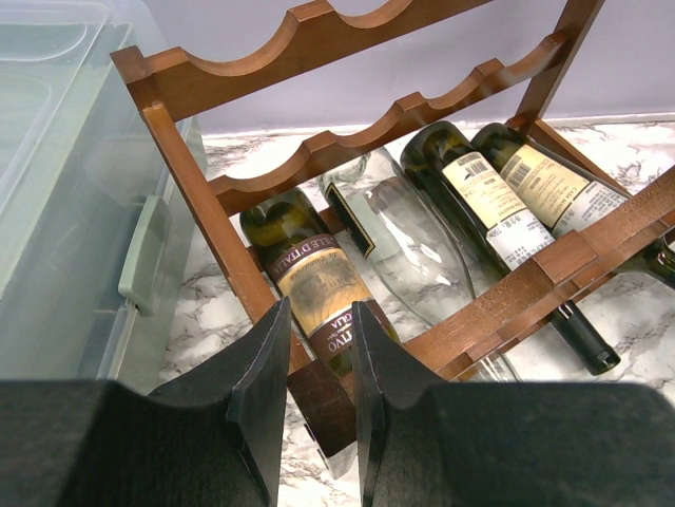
Turn this picture through a half turn: is the rack seen at 174,85 then on the left or right of it?
right
Where would you grab the rack seen at 174,85, its right or left side, to pull it out toward the nearest side edge of the image?
left
